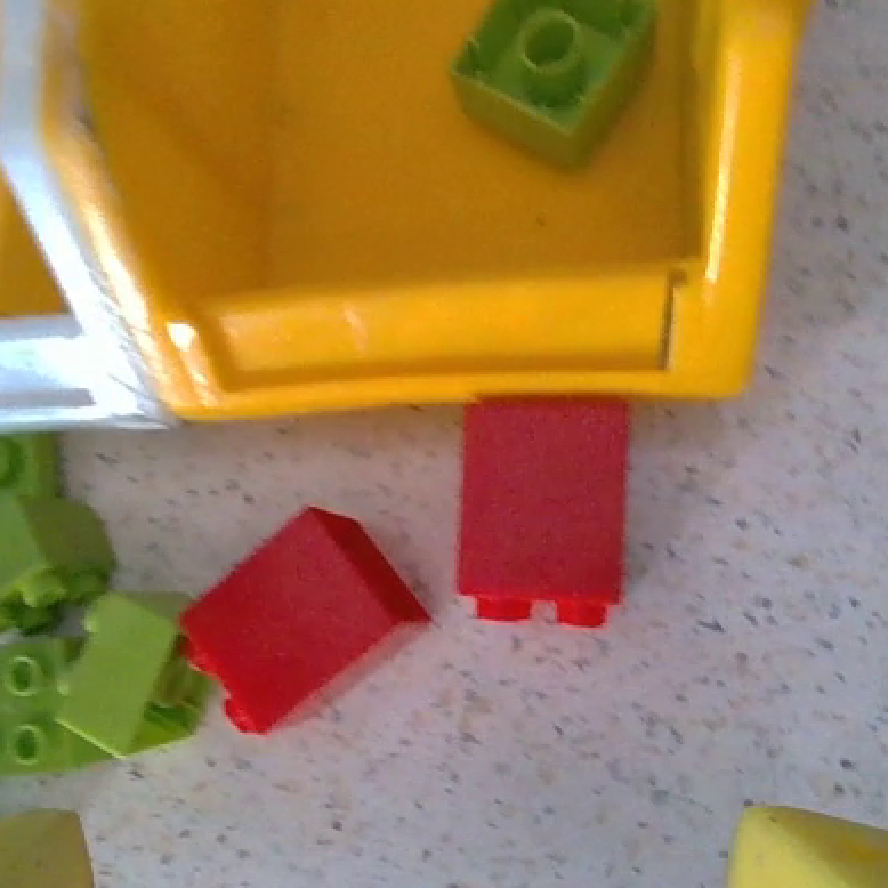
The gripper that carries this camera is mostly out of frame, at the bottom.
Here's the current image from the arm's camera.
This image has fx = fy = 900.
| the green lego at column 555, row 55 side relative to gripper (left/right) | right |
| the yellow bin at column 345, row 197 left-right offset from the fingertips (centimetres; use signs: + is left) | 1.4 |
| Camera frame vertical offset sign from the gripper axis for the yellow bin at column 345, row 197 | up |
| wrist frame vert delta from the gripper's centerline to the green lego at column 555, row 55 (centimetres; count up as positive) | 7.8 |
